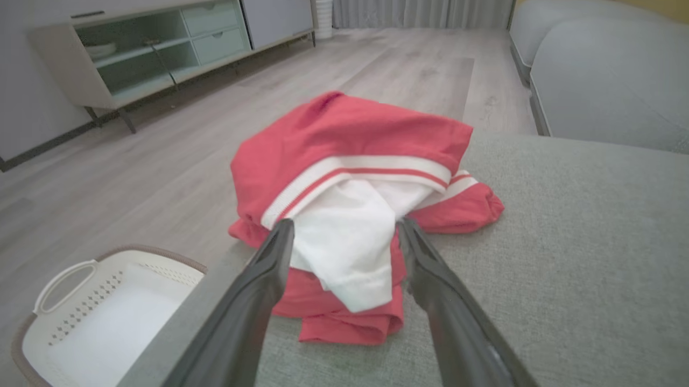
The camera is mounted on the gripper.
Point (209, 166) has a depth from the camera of 993 mm.
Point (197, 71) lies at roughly 1469 mm from the camera.
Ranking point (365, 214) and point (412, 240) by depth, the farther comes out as point (365, 214).
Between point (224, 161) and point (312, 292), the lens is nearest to point (312, 292).
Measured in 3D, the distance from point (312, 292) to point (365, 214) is 52 mm.
